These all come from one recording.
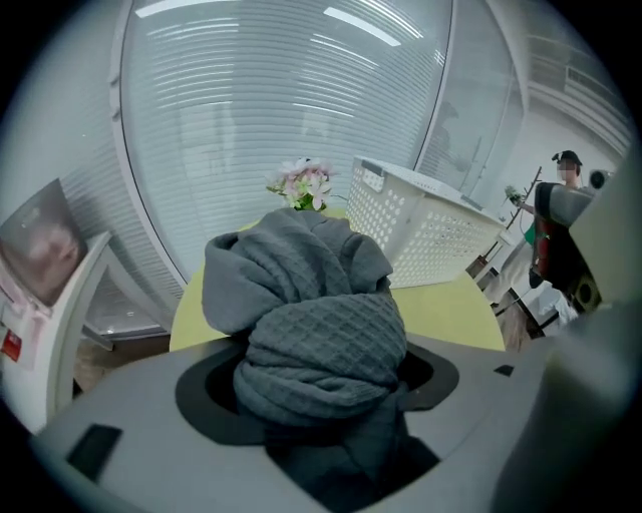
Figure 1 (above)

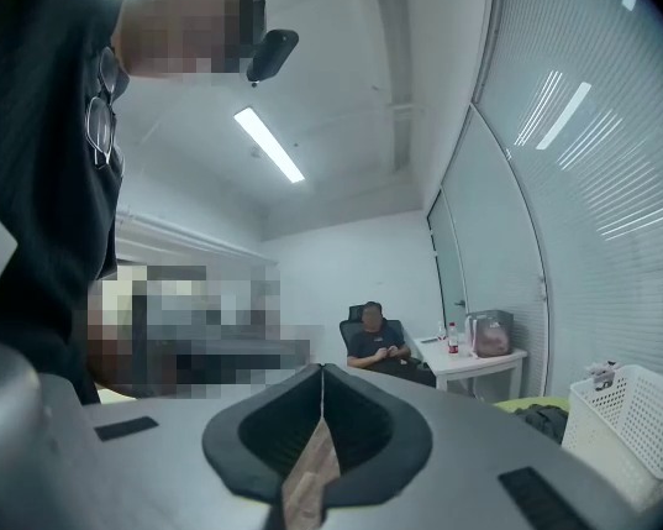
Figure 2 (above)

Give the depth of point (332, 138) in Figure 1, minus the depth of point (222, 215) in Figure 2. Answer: -220.6 centimeters
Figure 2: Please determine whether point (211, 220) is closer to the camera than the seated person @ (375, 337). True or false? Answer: false
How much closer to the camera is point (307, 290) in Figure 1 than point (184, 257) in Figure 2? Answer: 185.6 centimeters
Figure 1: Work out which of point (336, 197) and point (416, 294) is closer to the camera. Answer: point (416, 294)
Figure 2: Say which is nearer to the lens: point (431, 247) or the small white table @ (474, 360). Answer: the small white table @ (474, 360)
